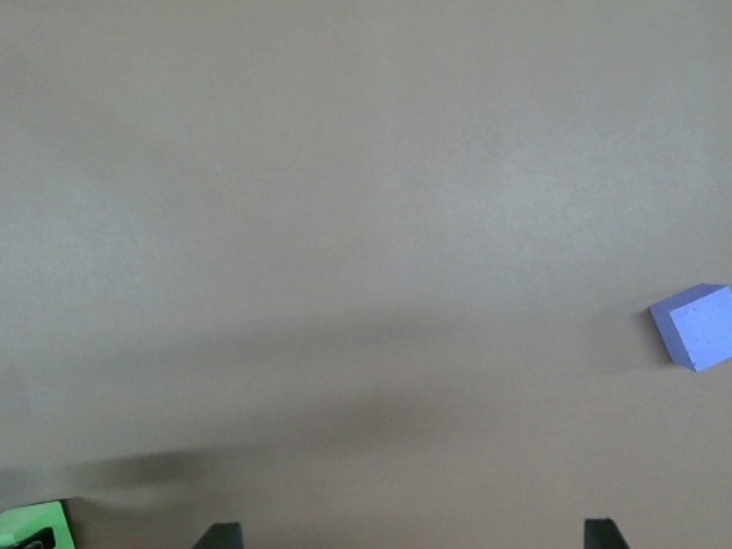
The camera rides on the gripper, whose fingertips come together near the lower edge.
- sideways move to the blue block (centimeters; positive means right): +23.2
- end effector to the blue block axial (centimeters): 34.7
